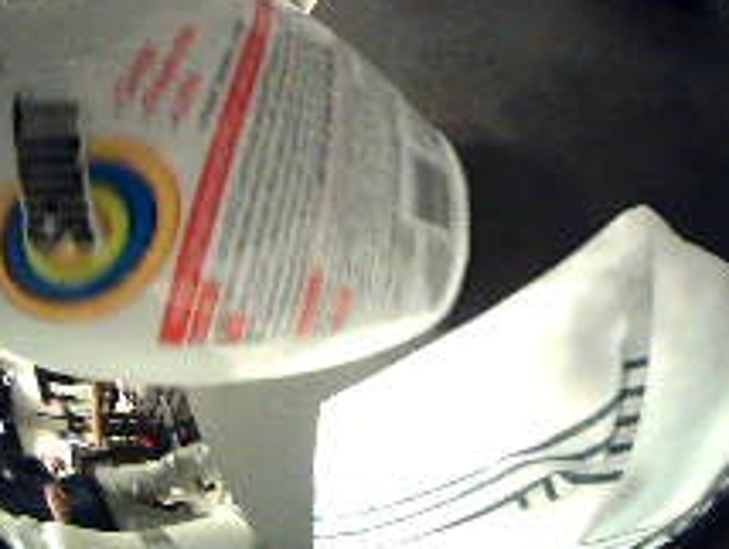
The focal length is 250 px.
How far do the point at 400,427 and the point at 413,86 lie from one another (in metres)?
0.21

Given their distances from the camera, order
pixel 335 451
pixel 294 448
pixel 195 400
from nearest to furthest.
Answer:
pixel 335 451 < pixel 294 448 < pixel 195 400

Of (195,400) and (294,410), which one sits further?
(195,400)

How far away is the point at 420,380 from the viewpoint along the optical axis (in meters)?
0.12

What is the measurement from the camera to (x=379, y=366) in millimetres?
143

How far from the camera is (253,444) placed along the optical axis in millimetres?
192

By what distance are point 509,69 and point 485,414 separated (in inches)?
7.46

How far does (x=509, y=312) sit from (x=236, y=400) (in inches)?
8.99

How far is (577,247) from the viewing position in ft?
0.32

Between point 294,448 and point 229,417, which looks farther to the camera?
point 229,417

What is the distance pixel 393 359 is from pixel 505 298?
0.07 meters

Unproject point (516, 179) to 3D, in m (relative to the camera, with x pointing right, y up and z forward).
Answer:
(0.079, 0.045, 0.114)

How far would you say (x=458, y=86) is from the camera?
13.4 centimetres

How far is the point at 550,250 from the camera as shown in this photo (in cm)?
10.4

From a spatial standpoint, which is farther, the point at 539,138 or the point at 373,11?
the point at 373,11

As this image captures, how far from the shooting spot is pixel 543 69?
0.10 meters

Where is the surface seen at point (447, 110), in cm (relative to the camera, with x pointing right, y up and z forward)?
(5.5, 10.1, 13.7)

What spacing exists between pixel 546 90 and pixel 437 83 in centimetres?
7.4

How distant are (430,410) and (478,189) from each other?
0.11m

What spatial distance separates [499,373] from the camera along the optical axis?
0.10 meters

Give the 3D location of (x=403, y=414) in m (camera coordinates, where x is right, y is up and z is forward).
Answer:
(0.020, -0.069, 0.121)

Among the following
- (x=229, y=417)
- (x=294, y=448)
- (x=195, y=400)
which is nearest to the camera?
(x=294, y=448)

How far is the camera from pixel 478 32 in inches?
4.93
